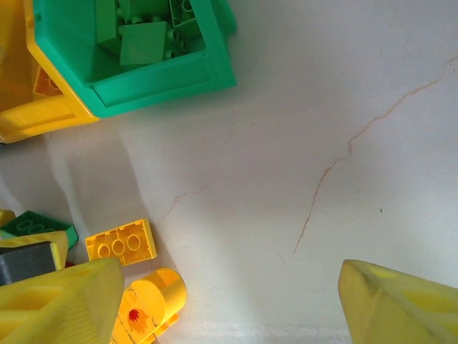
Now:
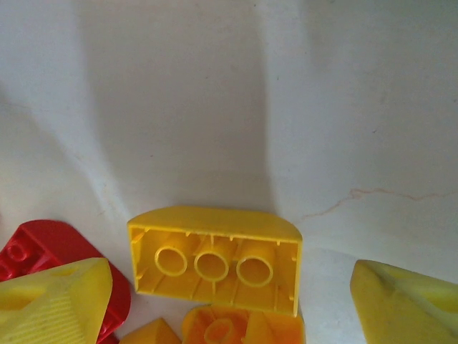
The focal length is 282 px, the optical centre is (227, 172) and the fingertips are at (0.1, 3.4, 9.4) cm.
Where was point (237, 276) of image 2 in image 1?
[127, 247]
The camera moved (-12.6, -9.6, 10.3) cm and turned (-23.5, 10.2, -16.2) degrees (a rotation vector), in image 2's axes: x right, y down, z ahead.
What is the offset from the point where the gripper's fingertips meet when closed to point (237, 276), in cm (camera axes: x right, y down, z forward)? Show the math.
Match in image 1: (127, 247)
Lens distortion: small
With the camera's turn undone = (127, 247) rotated by (23.5, -10.2, 16.2) degrees = (65, 91)
Shift in y = 91 − 276 = -185 px
Pixels from centre = 91 − 172 = -81 px
Depth = (focal length × move down − pixels from centre × move ahead) ÷ shift = (282 × (-9.6) − (-81) × 10.3) ÷ (-185) = (-2707.2 − (-834.3)) ÷ (-185) = -1872.9 ÷ (-185) = 10.1 cm
Right of the camera = (x − centre x) × depth ÷ focal length = (237 − 227) × 10.1 ÷ 282 = 0.4 cm
Down from the camera = (y − centre y) × depth ÷ focal length = (276 − 172) × 10.1 ÷ 282 = 3.7 cm
From the fingertips = (right, down, depth) − fingertips = (0.4, 3.7, 10.1) − (0.1, 3.4, 9.4) = (0.3, 0.3, 0.7) cm
Between the fingers? maybe
